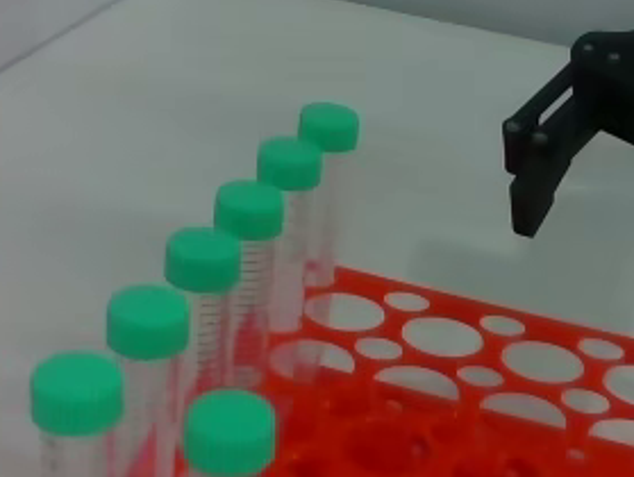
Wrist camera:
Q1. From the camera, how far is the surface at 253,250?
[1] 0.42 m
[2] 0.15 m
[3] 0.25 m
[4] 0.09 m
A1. 1

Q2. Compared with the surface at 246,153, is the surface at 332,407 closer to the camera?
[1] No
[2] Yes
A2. 2

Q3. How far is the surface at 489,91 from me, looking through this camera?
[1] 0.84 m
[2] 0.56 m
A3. 1

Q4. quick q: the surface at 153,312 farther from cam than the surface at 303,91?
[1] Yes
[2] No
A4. 2

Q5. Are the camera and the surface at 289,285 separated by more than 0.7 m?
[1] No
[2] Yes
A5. 1

